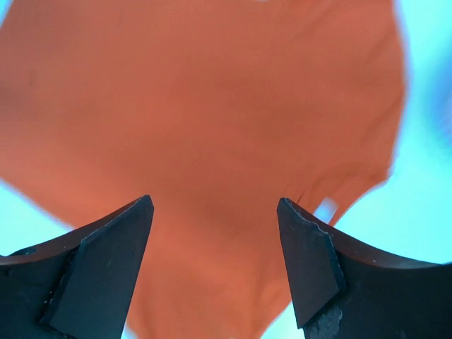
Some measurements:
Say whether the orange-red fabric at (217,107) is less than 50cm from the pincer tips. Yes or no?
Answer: yes
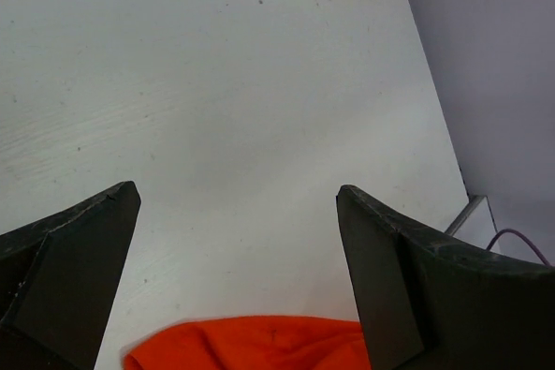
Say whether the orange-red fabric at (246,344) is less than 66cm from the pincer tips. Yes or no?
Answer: yes
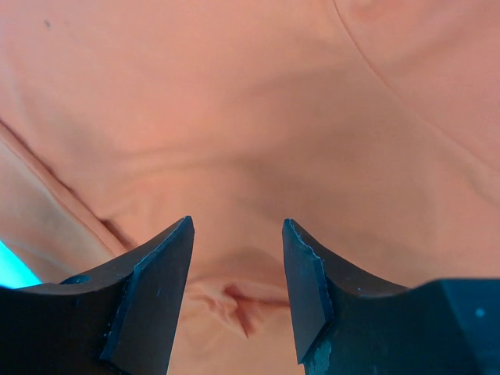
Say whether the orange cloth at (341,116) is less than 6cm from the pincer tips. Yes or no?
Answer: no
